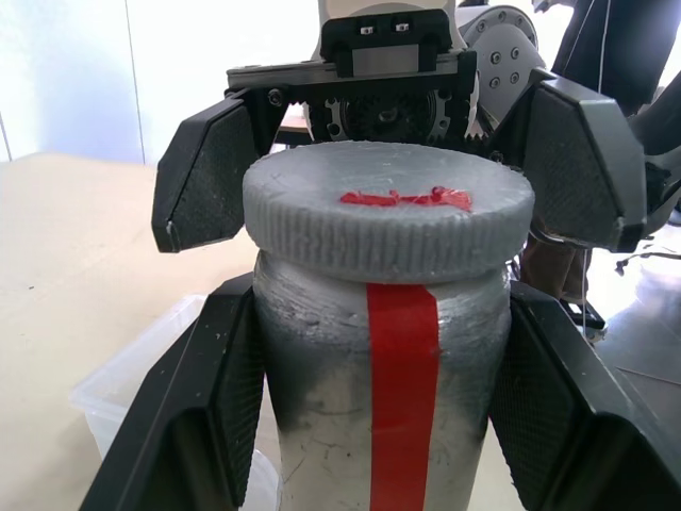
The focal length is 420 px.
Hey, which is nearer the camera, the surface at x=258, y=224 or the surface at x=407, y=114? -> Should be the surface at x=258, y=224.
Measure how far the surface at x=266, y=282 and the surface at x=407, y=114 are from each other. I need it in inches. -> Looks like 3 inches.
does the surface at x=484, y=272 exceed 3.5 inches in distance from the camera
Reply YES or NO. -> NO
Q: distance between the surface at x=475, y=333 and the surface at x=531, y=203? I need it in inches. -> 1 inch
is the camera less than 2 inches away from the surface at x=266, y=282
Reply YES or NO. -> NO
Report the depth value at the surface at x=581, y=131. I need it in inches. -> Around 3 inches.
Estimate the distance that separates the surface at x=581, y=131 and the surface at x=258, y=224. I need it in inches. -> They're about 2 inches apart.
